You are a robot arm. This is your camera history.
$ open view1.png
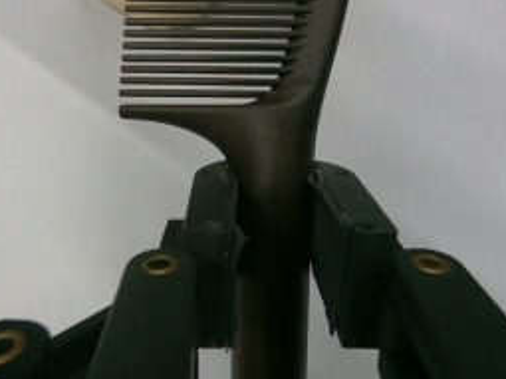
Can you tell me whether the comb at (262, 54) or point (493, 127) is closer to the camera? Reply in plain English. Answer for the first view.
Looks like the comb at (262, 54).
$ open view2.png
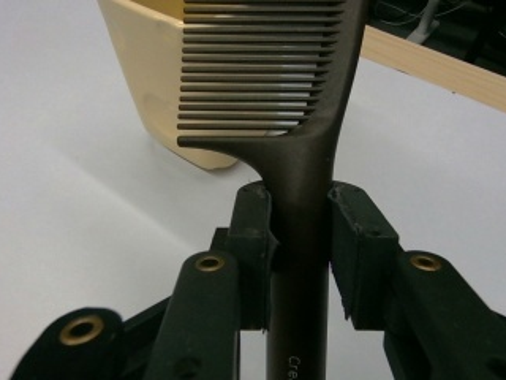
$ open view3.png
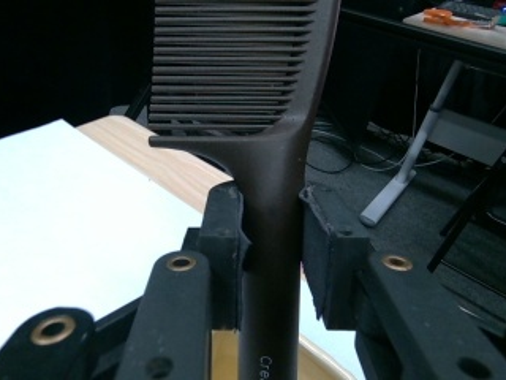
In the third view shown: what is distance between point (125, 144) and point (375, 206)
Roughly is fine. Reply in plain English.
Close to 44 inches.
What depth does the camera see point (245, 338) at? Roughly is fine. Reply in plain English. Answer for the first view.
Maybe 3 inches.
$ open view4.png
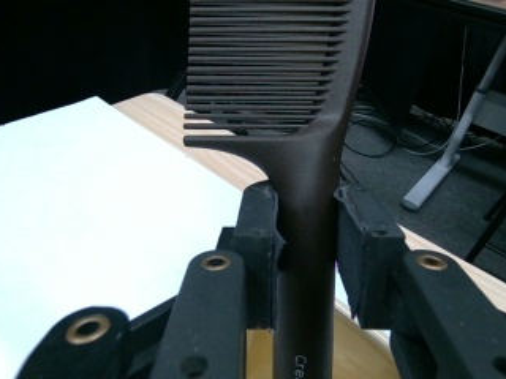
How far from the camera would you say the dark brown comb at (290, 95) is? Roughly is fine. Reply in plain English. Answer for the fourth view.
It's about 4 inches away.
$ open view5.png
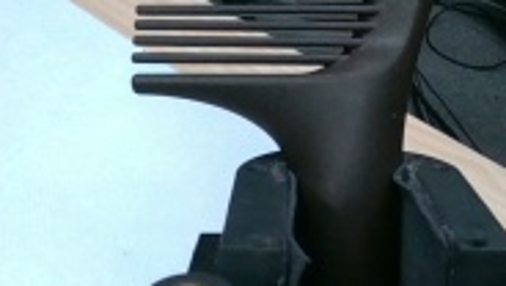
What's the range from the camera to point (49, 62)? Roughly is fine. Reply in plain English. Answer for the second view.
That's 13 inches.
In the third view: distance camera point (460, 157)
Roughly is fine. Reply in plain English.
It's 64 inches away.
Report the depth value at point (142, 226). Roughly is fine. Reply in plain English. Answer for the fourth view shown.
Estimated at 13 inches.
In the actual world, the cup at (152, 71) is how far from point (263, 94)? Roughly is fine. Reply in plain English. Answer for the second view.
The distance is about 5 inches.
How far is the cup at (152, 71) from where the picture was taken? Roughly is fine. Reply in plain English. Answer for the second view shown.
7 inches or so.
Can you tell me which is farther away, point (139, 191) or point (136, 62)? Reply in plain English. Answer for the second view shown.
Point (139, 191), I'd say.
